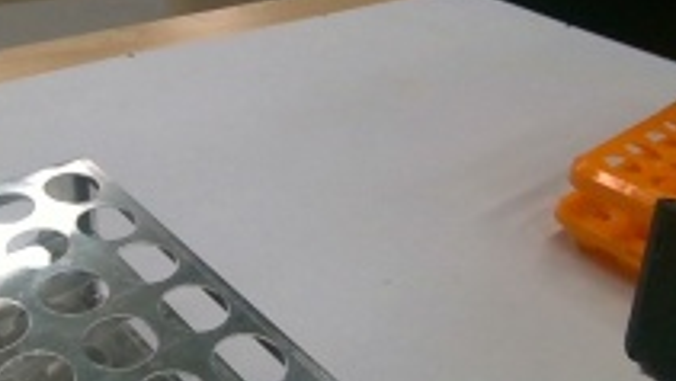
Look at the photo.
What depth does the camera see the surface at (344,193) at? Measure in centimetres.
The depth is 38.8 centimetres.
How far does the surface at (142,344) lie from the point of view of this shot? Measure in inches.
About 6.8 inches.
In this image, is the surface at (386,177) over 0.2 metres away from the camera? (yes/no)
Yes.
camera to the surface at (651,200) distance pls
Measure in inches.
13.2 inches, roughly.
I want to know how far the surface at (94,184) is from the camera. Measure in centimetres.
I'd estimate 22.9 centimetres.
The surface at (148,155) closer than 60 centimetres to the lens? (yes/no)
Yes.
